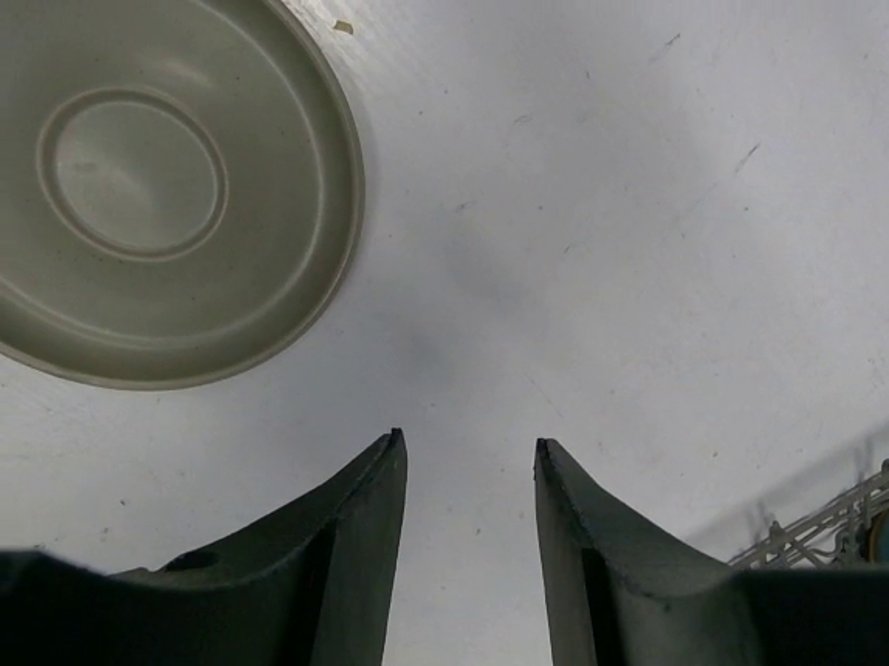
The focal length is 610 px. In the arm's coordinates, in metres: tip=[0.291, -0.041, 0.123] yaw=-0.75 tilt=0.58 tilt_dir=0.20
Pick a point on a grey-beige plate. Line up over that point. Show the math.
Grey-beige plate: at (183, 178)
Spot straight below the gripper: (382, 311)
Gap right in the picture: about -0.064 m
Gap up in the picture: about 0.055 m
Picture right, in the arm's axes = (cos(yaw), sin(yaw)) = (cos(-0.75), sin(-0.75)) = (0.732, -0.682)
Picture up, in the arm's axes = (-sin(yaw), cos(yaw)) = (0.682, 0.732)
Move = gap right * picture right + gap up * picture up = -0.064 * (0.732, -0.682) + 0.055 * (0.682, 0.732) = (-0.009, 0.084) m
Target = tip + move = (0.291, -0.041) + (-0.009, 0.084) = (0.282, 0.043) m
Length of the move = sqrt((-0.009)^2 + 0.084^2) = 0.084 m
Already lined up (within 0.02 m)? 0.084 >= 0.02, so no
